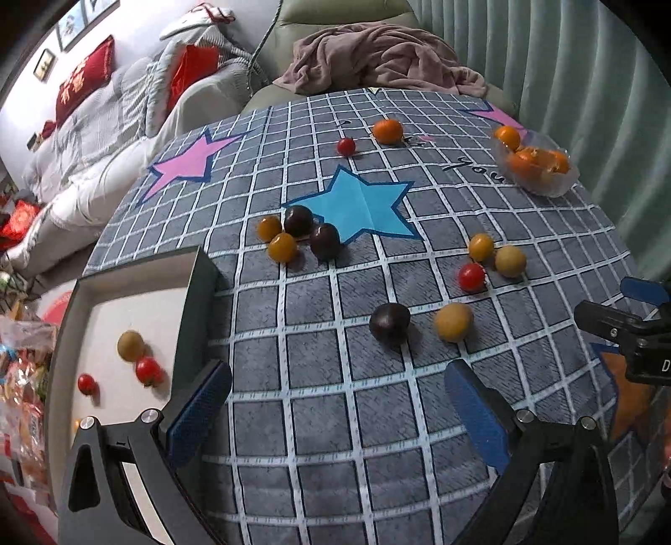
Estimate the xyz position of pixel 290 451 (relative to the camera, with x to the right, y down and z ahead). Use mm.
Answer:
(-29, 99, 131)

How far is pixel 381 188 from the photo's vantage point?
0.806 feet

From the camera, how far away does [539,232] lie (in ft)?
0.65

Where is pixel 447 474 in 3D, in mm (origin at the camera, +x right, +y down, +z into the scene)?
(64, 111, 113)

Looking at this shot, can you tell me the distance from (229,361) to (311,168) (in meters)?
0.23

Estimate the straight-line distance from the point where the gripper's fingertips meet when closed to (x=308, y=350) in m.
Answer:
0.04

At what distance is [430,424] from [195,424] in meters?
0.13

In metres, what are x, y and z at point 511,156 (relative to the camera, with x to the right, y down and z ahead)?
(0.194, -0.146, 0.214)

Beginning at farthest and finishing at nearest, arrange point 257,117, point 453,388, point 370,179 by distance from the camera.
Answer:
point 257,117 > point 370,179 > point 453,388

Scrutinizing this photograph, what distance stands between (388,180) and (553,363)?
0.754 feet

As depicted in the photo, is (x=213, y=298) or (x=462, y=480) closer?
(x=462, y=480)

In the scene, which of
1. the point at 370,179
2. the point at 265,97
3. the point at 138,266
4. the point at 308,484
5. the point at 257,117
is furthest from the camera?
the point at 265,97

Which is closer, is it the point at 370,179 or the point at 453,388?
the point at 453,388

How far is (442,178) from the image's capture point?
24.9cm

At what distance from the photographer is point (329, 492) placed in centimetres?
11.5

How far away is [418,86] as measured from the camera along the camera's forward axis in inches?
24.25

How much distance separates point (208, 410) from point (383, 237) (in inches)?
7.02

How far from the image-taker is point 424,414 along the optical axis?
136mm

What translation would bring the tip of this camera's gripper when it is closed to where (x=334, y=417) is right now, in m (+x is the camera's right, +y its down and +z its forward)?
(-0.002, 0.043, 0.010)

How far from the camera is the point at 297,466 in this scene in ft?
0.41

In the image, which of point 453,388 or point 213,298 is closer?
point 453,388

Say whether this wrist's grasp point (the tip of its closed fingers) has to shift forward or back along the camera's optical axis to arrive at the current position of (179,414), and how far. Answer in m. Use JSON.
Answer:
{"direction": "back", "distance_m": 0.065}

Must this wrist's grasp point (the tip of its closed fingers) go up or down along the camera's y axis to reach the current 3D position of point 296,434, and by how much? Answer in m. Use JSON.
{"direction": "down", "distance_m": 0.054}

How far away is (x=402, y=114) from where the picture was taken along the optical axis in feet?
1.15

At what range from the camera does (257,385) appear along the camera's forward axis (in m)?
0.15

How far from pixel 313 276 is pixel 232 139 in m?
0.34

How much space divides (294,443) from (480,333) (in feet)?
0.46
